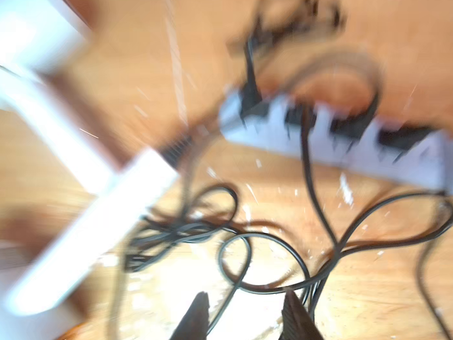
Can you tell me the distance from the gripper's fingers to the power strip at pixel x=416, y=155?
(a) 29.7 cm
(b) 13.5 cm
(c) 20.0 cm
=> c
